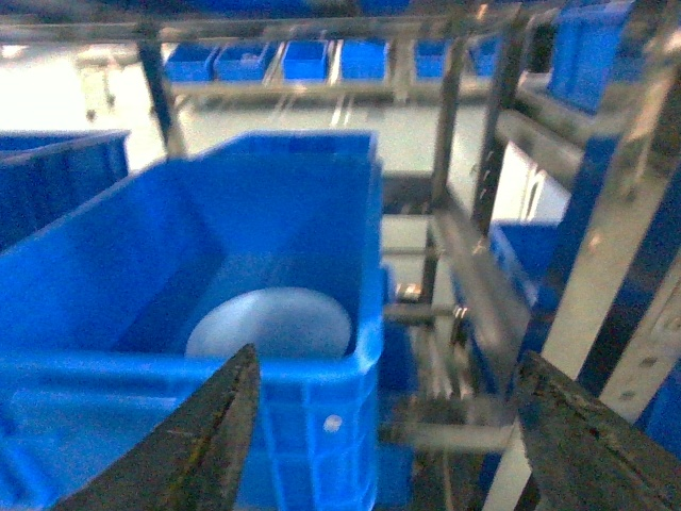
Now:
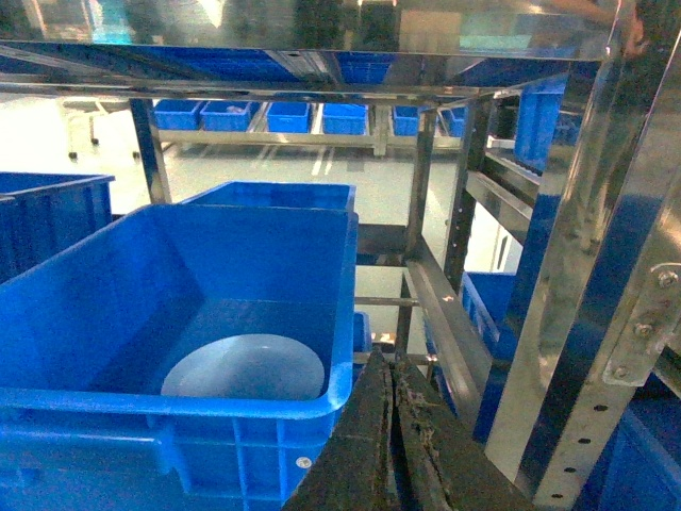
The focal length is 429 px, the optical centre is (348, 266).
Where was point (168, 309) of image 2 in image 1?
[190, 265]
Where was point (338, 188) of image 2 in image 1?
[359, 136]
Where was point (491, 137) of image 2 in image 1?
[524, 72]
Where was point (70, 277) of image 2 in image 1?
[87, 235]
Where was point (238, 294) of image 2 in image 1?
[260, 248]
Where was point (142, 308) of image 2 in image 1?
[163, 264]
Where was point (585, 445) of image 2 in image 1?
[629, 399]
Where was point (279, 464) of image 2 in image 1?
[306, 424]
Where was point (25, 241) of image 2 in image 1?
[45, 200]
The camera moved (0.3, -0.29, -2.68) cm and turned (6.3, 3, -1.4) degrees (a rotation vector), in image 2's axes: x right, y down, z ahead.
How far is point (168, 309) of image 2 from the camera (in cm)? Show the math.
Same point in image 1: (190, 265)
Lens distortion: small
Without the rotation = (190, 265) rotated by (-6.3, -3, 1.4) degrees = (163, 309)
Parallax in x = 163 - 168 = -5 px, too small to triangulate
Depth: about 67.9 cm
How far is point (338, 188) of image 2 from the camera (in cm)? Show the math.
Same point in image 1: (359, 136)
Lens distortion: small
Without the rotation = (359, 136) rotated by (-6.3, -3, 1.4) degrees = (339, 186)
Parallax in y = 186 - 188 = -2 px, too small to triangulate
Depth: about 110.8 cm
